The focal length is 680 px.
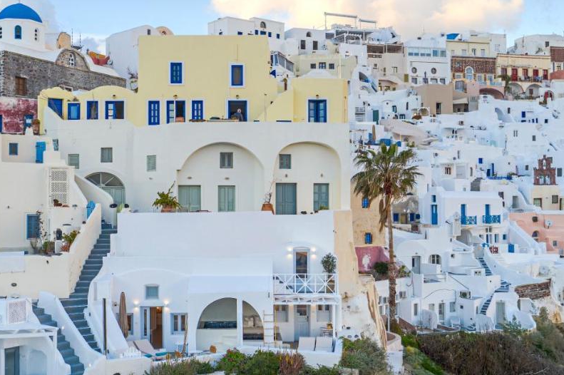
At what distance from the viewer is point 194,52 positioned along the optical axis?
28.4m

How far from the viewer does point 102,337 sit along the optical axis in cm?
1892

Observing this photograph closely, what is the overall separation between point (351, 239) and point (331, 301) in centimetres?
338

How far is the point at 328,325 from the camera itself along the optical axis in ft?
75.2

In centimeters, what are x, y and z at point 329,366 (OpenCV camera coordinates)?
(129, 497, 1916)

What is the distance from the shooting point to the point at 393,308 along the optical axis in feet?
91.1

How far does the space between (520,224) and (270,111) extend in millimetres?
24138

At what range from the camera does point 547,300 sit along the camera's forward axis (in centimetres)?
3656

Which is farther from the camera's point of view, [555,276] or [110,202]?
[555,276]

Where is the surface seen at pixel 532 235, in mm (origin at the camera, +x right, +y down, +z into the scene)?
(16202, 3132, 45934)

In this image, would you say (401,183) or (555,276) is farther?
(555,276)

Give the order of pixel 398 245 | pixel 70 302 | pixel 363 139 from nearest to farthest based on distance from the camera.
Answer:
pixel 70 302 → pixel 398 245 → pixel 363 139

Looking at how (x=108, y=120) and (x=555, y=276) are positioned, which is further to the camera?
(x=555, y=276)

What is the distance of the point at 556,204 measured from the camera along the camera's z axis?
4980 centimetres

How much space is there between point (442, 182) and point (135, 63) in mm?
22321

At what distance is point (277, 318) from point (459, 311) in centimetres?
1576

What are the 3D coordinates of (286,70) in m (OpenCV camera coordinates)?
(0.34, -10.20, 59.60)

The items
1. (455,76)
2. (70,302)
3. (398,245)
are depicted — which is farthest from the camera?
(455,76)

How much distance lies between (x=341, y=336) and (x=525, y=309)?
16.7 meters

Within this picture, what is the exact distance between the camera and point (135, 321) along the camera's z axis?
22.0m

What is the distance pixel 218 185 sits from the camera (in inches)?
1061

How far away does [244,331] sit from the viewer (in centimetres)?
2220

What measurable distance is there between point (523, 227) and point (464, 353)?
1973cm
